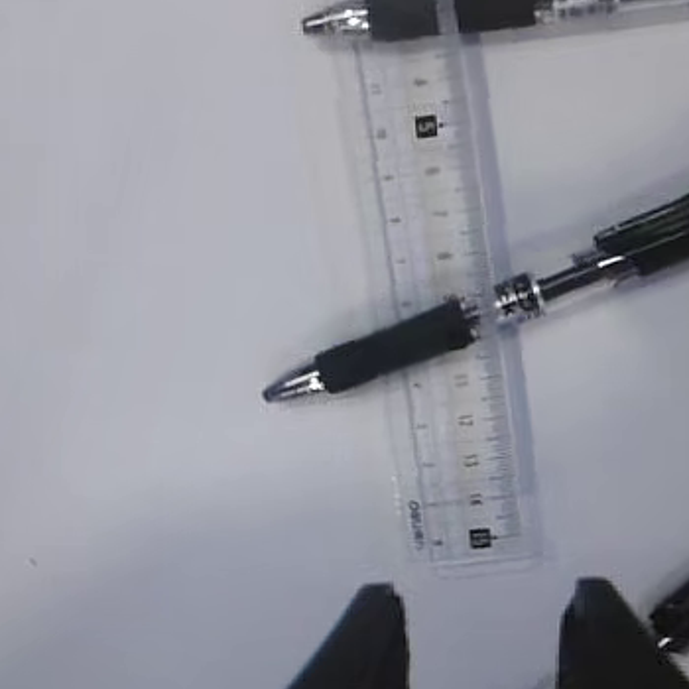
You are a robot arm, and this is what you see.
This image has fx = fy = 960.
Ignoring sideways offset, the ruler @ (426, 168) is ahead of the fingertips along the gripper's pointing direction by 13.9 centimetres.
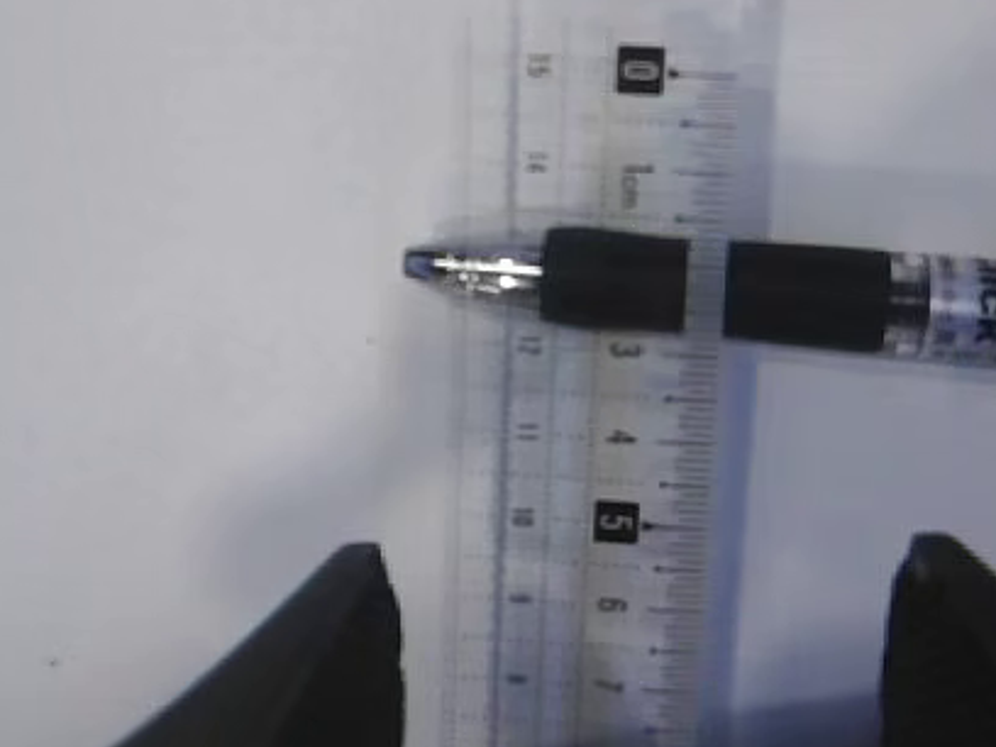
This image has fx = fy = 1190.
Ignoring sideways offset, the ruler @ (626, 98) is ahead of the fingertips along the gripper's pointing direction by 3.6 centimetres.
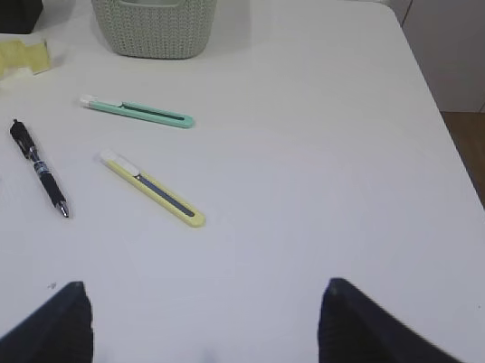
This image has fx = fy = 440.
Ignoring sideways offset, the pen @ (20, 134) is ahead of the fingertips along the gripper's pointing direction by 34.7 centimetres.
